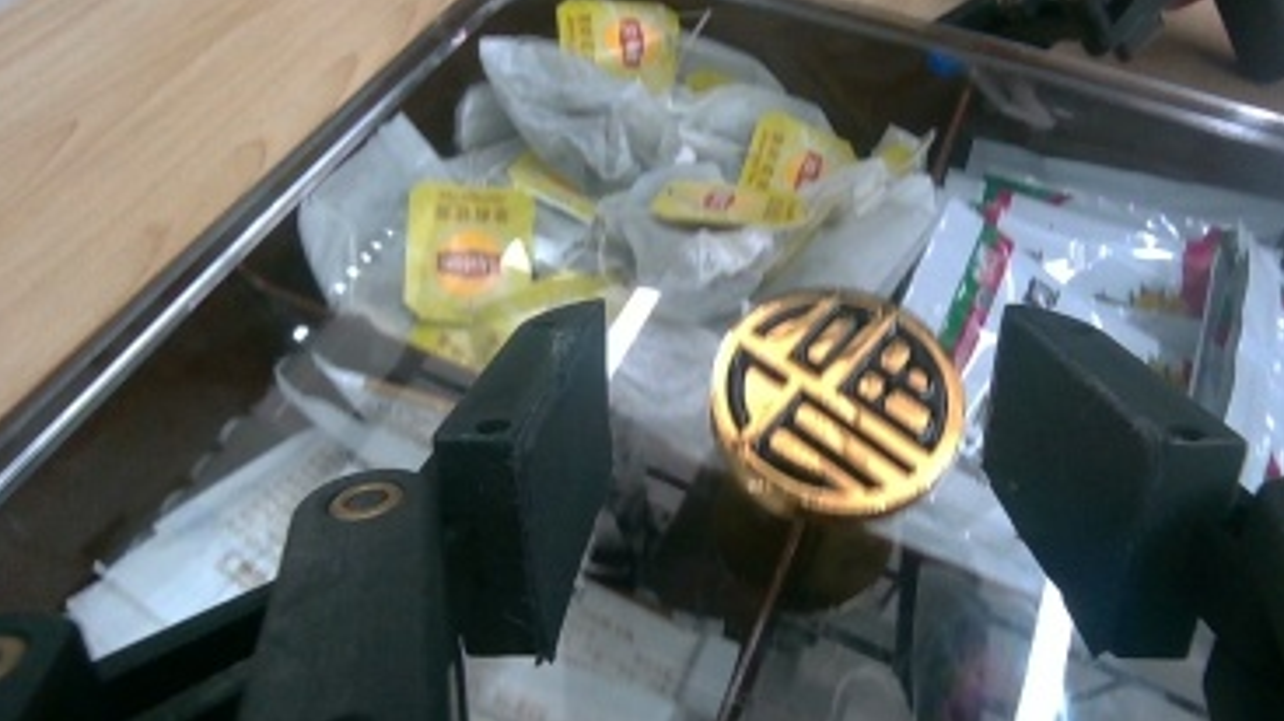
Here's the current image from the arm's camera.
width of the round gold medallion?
3.2 centimeters.
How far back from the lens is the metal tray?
14.6 centimeters.
